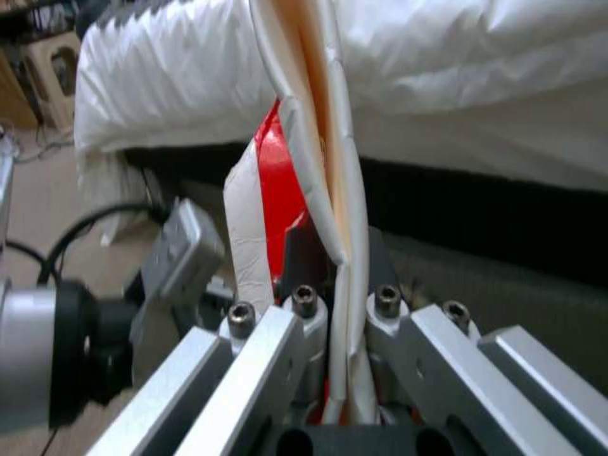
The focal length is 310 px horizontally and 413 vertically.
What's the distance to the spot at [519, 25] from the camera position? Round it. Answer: I'd estimate 0.33 m.
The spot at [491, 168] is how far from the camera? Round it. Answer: 0.44 m, roughly.
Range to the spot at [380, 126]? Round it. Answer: Roughly 0.45 m.
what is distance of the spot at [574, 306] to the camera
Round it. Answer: Roughly 0.51 m from the viewpoint.
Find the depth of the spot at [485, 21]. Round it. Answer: The camera is 0.34 m from the spot at [485, 21].
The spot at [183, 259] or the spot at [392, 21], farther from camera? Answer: The spot at [392, 21].
